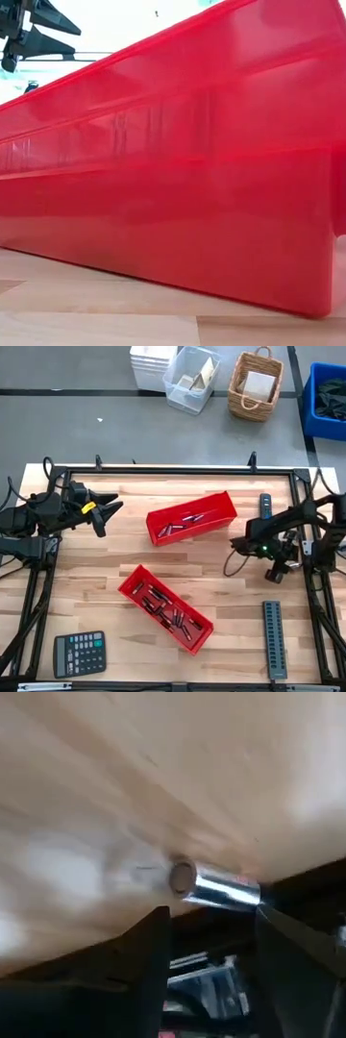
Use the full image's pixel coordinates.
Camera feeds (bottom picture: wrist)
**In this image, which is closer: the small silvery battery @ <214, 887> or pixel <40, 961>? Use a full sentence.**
The small silvery battery @ <214, 887> and pixel <40, 961> differ in depth, and the closer of them is the small silvery battery @ <214, 887>.

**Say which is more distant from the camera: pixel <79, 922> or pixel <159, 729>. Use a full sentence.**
Between pixel <79, 922> and pixel <159, 729>, the greater distance from the camera belongs to pixel <79, 922>.

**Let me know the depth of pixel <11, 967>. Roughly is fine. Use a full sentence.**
The estimated depth of pixel <11, 967> from the camera is 19 cm.

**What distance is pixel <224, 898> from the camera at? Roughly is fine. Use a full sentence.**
The camera is separated from pixel <224, 898> by 12 cm.

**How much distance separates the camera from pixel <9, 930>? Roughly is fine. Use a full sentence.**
The camera is separated from pixel <9, 930> by 14 cm.

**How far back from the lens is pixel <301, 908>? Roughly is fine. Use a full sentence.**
Measured from the camera, pixel <301, 908> is 13 cm away.

